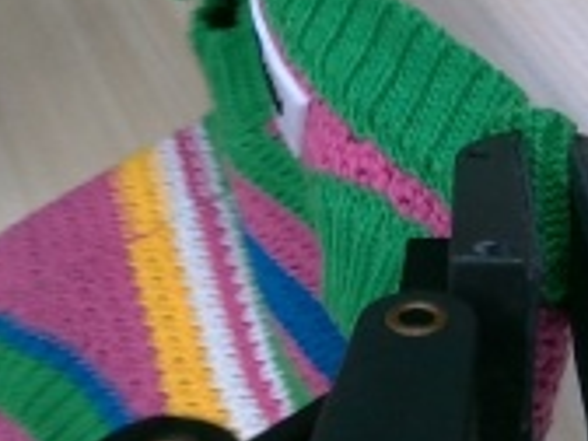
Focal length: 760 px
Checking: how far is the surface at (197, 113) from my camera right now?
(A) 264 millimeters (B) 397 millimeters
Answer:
A
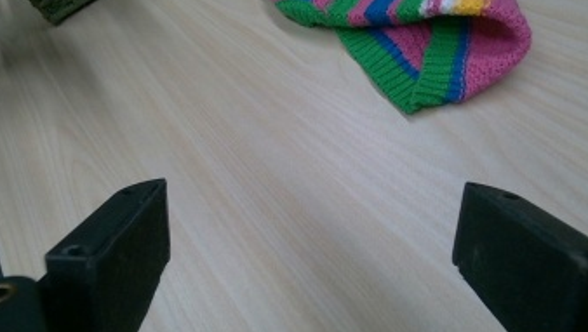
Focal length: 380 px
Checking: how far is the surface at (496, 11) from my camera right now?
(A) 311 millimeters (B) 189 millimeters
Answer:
B
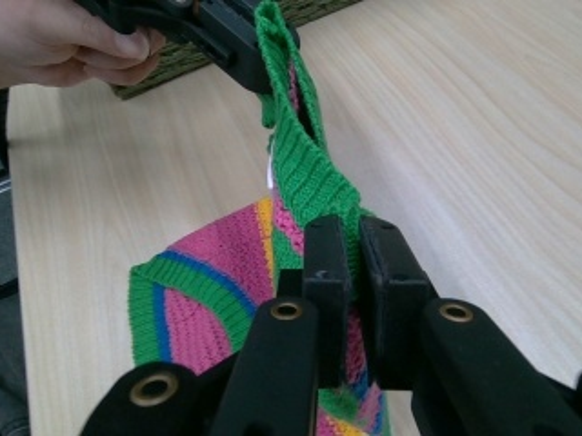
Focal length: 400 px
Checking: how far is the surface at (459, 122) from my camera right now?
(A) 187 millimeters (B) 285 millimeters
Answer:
B
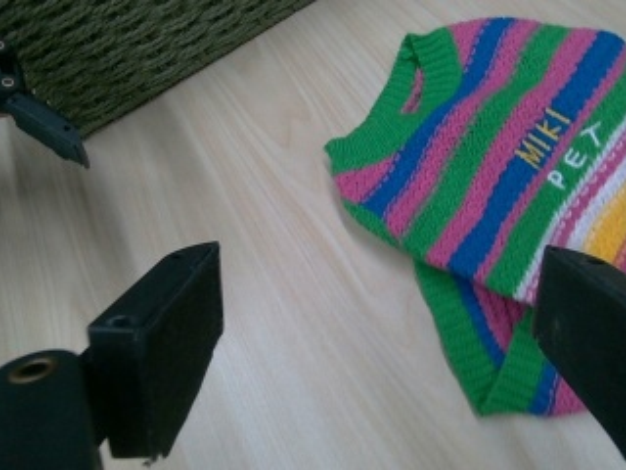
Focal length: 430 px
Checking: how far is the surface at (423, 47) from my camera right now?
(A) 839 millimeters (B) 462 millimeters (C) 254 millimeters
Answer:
C
